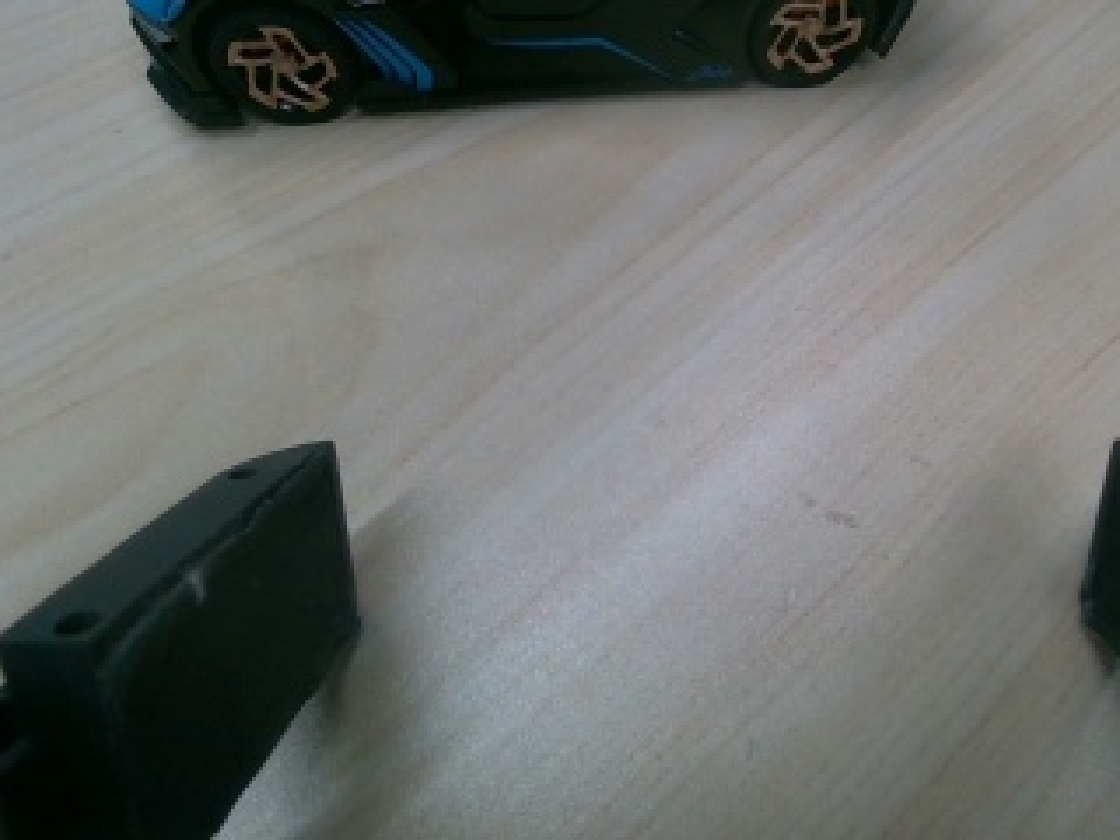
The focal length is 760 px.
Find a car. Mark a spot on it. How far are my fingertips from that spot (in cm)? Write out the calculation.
Where the fingertips would meet: pixel (705, 470), depth ≈ 11.4 cm
Car: pixel (281, 61), depth ≈ 12.5 cm
Forward = object depth − fingertip depth = 12.5 − 11.4 = 1.1 cm
Right of the fingertips ≈ -6.9 cm
Down from the fingertips ≈ -6.7 cm
Straight-line distance = √(forward² + right² + down²) = √(1.1² + (-6.9)² + (-6.7)²) = 9.7 cm
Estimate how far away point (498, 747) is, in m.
0.090
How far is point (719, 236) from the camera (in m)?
0.124
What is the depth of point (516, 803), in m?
0.087
